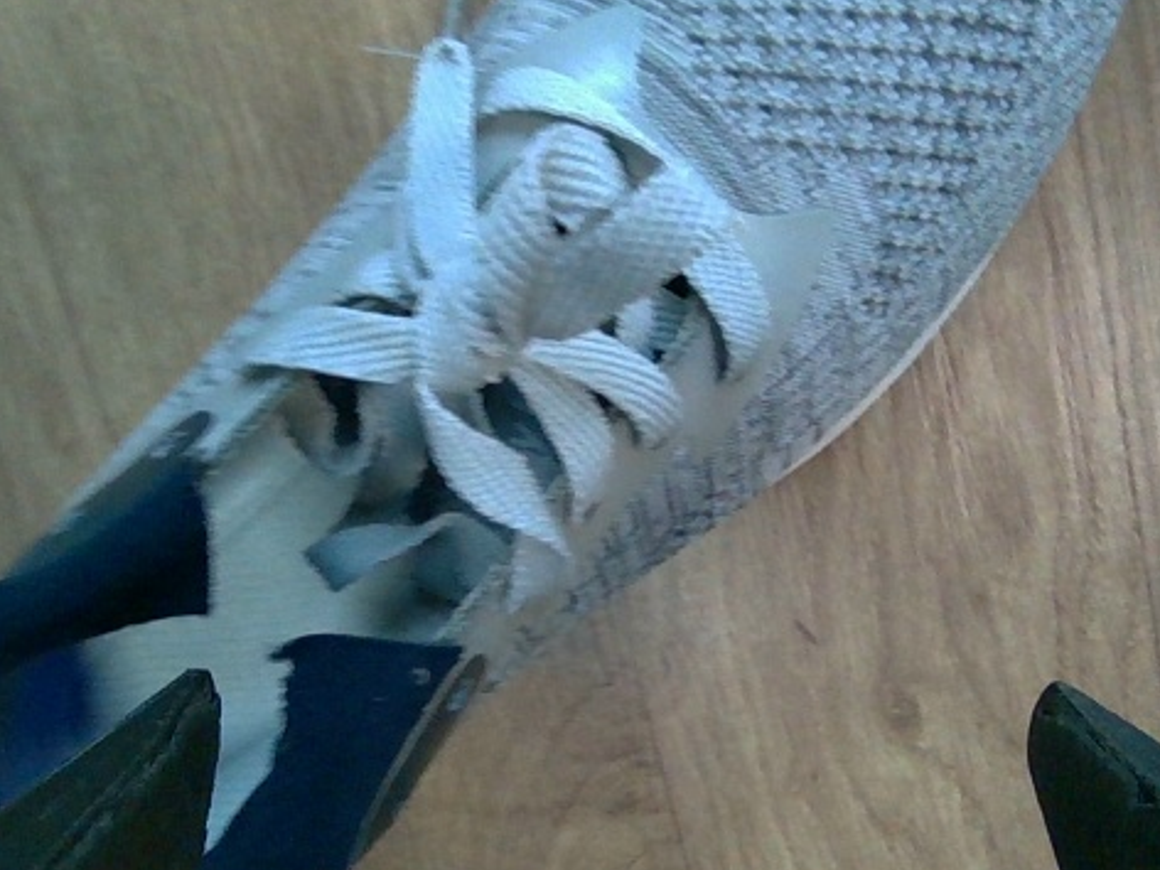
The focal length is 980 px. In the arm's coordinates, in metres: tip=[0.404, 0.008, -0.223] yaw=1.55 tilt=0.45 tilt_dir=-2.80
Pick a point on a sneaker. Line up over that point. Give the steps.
Sneaker: pixel (792, 109)
Spot straight below the gripper: (669, 541)
Error right in the picture ≈ 0.018 m
Error up in the picture ≈ 0.070 m
Picture right, in the arm's axes = (cos(yaw), sin(yaw)) = (cos(1.55), sin(1.55)) = (0.021, 1.000)
Picture up, in the arm's axes = (-sin(yaw), cos(yaw)) = (-1.000, 0.021)
Move = error right * picture right + error up * picture up = 0.018 * (0.021, 1.000) + 0.070 * (-1.000, 0.021) = (-0.070, 0.019) m
Goal = tip + move = (0.404, 0.008) + (-0.070, 0.019) = (0.334, 0.027) m
Length of the move = sqrt((-0.070)^2 + 0.019^2) = 0.073 m
Lined up to begin with (within 0.02 m)? 0.073 >= 0.02, so no
